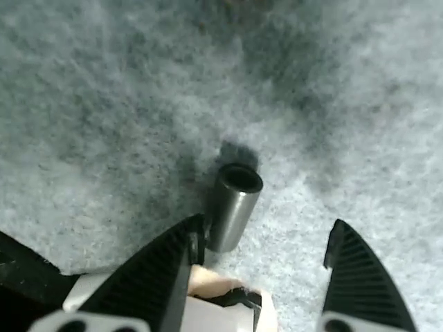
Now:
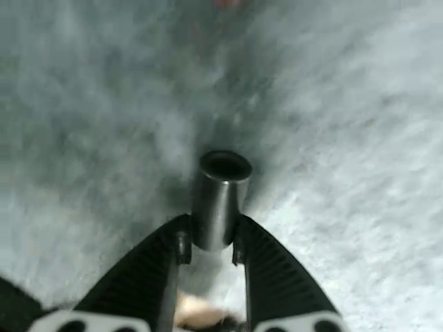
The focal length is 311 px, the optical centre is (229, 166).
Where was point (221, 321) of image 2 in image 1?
[231, 290]
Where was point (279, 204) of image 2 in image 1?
[288, 184]
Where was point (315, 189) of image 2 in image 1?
[323, 170]
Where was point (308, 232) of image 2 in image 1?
[317, 210]
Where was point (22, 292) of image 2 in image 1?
[41, 259]
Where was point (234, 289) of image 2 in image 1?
[244, 261]
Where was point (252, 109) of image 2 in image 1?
[267, 93]
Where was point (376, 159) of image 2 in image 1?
[383, 143]
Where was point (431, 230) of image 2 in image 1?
[431, 211]
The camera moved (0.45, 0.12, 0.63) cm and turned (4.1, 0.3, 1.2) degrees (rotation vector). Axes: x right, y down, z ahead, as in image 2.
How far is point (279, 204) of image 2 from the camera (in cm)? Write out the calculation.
Same point in image 1: (288, 184)
Lens distortion: small
With the camera's turn undone = (288, 184) rotated by (-4.1, -0.3, -1.2) degrees = (287, 205)
Shift in x = 287 - 279 = 8 px, too small to triangulate
Depth by eye ≈ 11.8 cm
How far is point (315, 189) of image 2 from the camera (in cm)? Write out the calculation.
Same point in image 1: (323, 170)
Lens distortion: small
With the camera's turn undone = (323, 170) rotated by (-4.1, -0.3, -1.2) degrees = (322, 190)
Shift in x = 322 - 315 = 7 px, too small to triangulate
Depth by eye ≈ 11.4 cm
